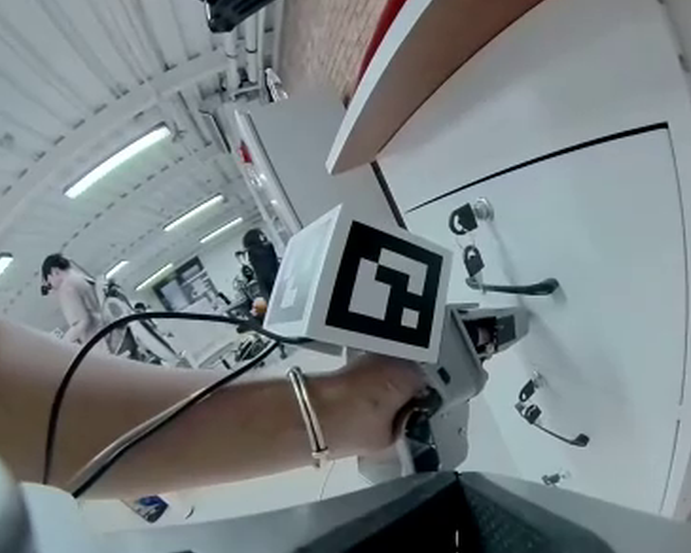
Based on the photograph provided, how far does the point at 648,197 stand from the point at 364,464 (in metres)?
0.254

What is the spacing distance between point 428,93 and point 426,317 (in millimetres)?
176

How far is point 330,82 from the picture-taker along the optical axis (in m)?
1.772

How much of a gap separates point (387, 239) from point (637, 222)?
5.15 inches

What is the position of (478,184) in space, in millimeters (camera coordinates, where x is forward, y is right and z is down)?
(201, 94, -73)

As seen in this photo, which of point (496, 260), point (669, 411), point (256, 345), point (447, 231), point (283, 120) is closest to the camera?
point (669, 411)

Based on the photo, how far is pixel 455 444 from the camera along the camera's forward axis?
0.174 metres

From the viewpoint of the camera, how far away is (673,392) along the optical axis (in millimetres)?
84

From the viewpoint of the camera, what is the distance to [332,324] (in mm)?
142

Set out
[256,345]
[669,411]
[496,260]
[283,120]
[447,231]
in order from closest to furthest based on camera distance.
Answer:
[669,411]
[496,260]
[447,231]
[283,120]
[256,345]

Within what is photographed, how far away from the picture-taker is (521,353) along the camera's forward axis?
0.235m

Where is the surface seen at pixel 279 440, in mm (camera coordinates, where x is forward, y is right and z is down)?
(159, -44, 93)

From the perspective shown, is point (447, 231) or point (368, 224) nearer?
point (368, 224)

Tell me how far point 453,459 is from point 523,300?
0.464 feet

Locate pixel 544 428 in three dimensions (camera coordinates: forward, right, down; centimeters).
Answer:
(23.7, 21.5, 17.0)

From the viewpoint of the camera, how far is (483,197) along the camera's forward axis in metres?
0.201

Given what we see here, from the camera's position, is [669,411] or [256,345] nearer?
[669,411]

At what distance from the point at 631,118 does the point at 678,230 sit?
55 millimetres

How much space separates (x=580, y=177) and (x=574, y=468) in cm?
32.3

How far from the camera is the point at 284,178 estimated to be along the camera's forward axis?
1556mm

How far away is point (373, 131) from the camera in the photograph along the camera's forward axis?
26.5cm

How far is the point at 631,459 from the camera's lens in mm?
123

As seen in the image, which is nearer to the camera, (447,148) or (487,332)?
(487,332)
